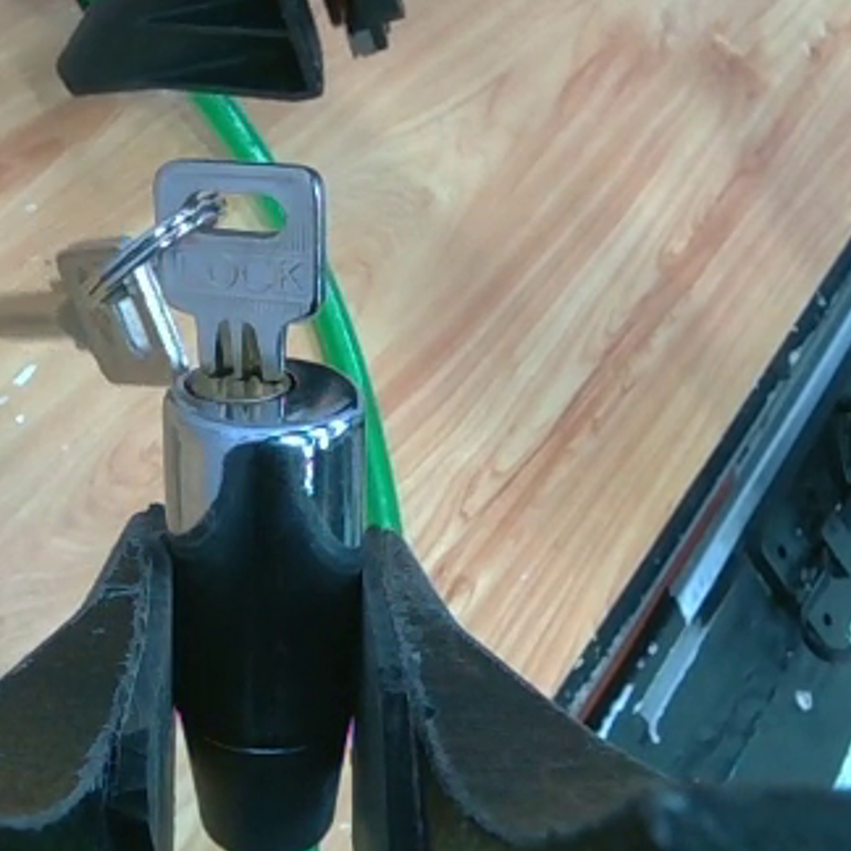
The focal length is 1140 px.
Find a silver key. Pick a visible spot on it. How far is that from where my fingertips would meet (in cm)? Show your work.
Where the fingertips would meet: pixel (277, 540), depth: about 14.9 cm
Silver key: pixel (240, 277), depth: about 12.2 cm
Forward = object depth - fingertip depth = 12.2 - 14.9 = -2.7 cm
Right of the fingertips: about -0.4 cm
Down from the fingertips: about -3.1 cm
Straight-line distance = sqrt(forward^2 + right^2 + down^2) = sqrt((-2.7)^2 + (-0.4)^2 + (-3.1)^2) = 4.1 cm
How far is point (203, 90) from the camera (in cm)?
32.9
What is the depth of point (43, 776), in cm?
7.0
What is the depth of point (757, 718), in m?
0.47
